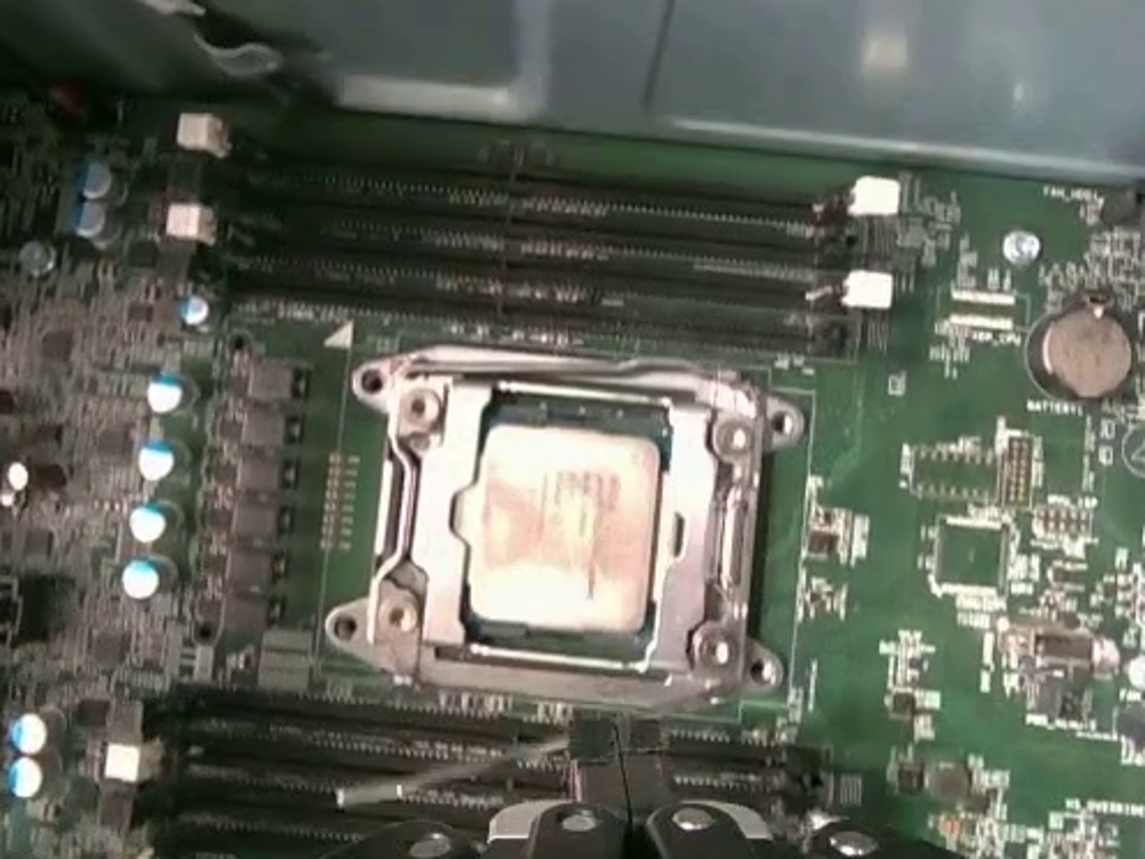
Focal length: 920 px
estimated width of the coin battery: 0.02 m
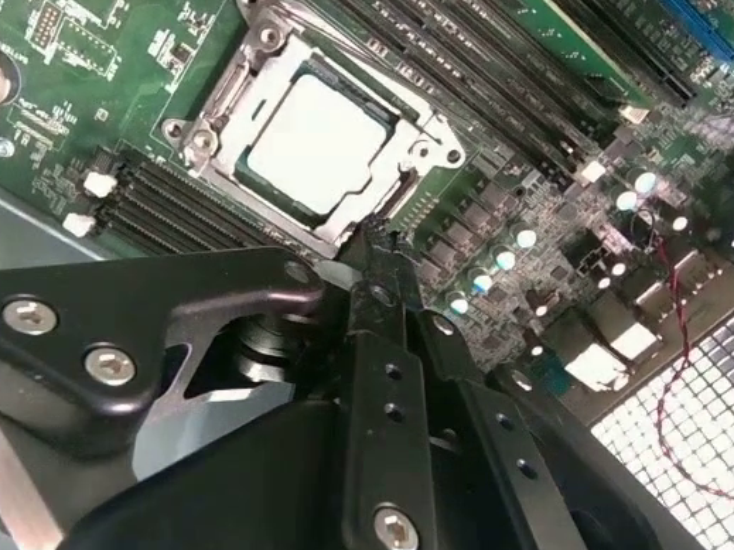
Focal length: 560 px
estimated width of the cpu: 0.04 m
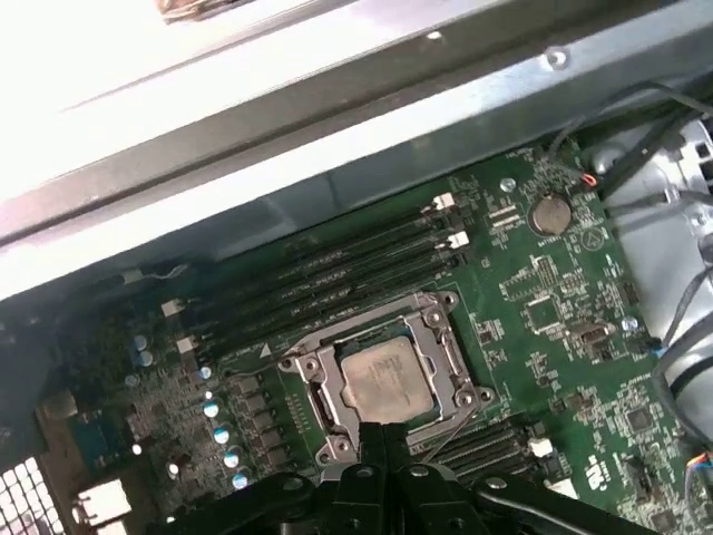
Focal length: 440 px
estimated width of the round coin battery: 0.02 m
